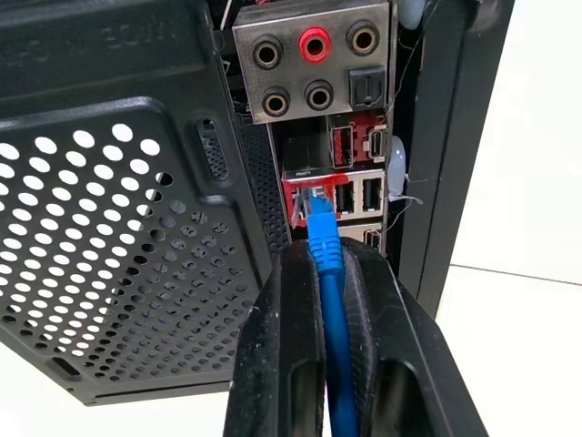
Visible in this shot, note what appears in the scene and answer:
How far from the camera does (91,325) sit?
0.488 ft

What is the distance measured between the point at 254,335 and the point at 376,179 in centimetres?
6.7

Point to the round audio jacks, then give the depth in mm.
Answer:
(315,45), 88 mm

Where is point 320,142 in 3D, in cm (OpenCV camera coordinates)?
(1.0, -2.3, 11.0)

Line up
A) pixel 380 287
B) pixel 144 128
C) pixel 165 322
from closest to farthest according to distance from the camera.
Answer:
pixel 380 287 → pixel 144 128 → pixel 165 322

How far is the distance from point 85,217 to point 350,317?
93 millimetres

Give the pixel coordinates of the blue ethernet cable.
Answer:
[326, 250]

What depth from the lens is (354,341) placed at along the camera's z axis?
0.228 feet

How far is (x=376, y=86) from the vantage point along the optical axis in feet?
0.306

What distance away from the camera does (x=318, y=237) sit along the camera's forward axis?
0.288ft

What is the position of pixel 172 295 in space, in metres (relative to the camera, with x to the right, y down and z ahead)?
(-0.045, 0.030, 0.140)

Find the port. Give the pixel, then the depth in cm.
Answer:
(308, 186), 10.8 cm

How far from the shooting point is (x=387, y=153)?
0.106 m

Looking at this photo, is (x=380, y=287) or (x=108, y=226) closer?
(x=380, y=287)

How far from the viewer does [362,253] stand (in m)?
0.083

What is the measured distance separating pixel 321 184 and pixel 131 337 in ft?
0.356

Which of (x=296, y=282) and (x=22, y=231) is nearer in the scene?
(x=296, y=282)

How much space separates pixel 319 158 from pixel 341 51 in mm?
32

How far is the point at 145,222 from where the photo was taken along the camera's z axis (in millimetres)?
119

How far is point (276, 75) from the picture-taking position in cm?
9.1
